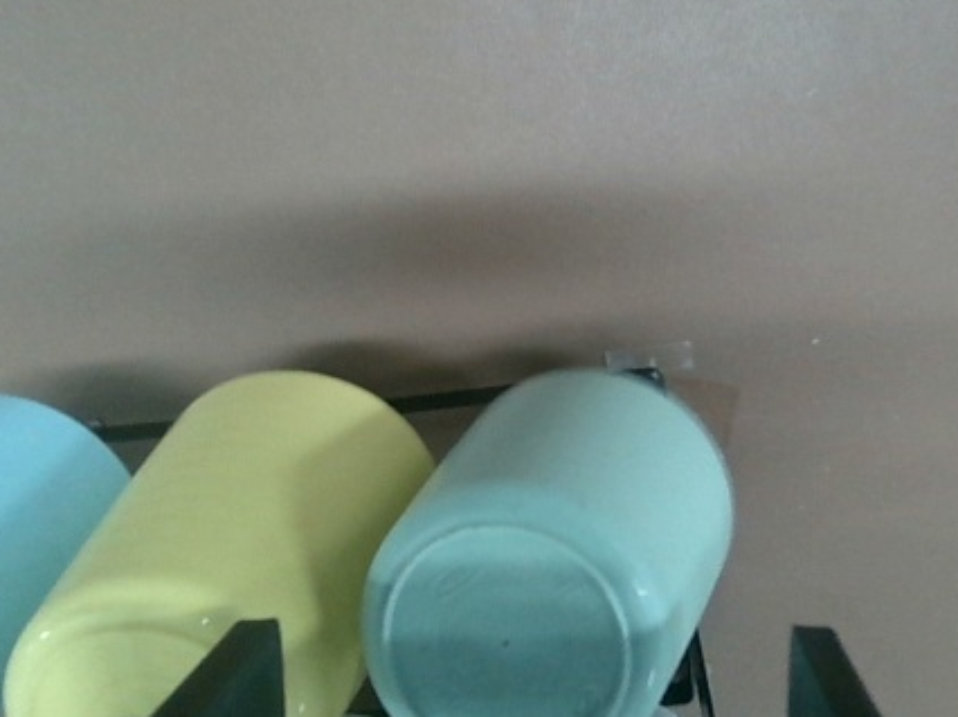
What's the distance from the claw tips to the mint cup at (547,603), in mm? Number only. 8
